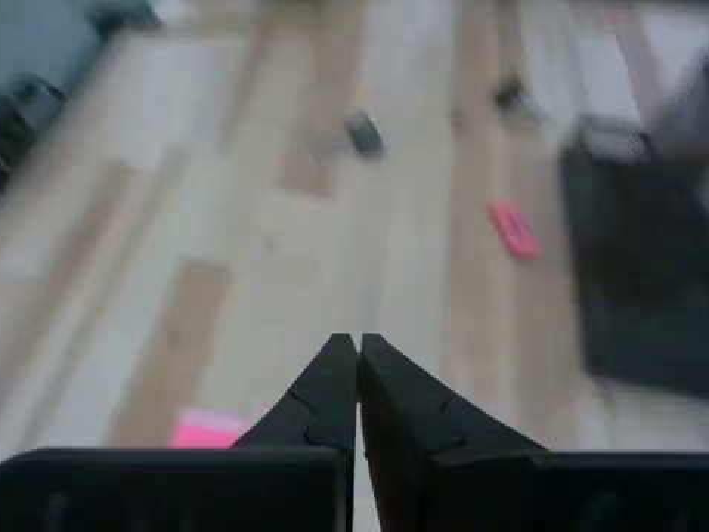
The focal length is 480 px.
From where the camera sits, does the spot at pixel (237, 61) lie nearer than the spot at pixel (644, 61)?
(a) Yes
(b) No
a
Could you tell me how far apart the spot at pixel (200, 256) and the spot at pixel (603, 297) really are?
(a) 6 inches
(b) 11 inches
b
The spot at pixel (497, 343) or the spot at pixel (572, 62): which one is nearer the camera?
(a) the spot at pixel (572, 62)
(b) the spot at pixel (497, 343)
b
depth from camera for the spot at pixel (200, 256)
(a) 5 inches
(b) 8 inches
(c) 13 inches
(d) 20 inches
c
Is the spot at pixel (603, 297) more distant from the camera than 20 inches?
(a) No
(b) Yes
a
What's the camera's distance to the spot at pixel (675, 188)?
(a) 55 inches
(b) 14 inches
(c) 28 inches
(d) 7 inches
b
For the log: distance between the spot at pixel (572, 62) and the spot at pixel (497, 343)?
(a) 6 inches
(b) 9 inches
(c) 14 inches
c
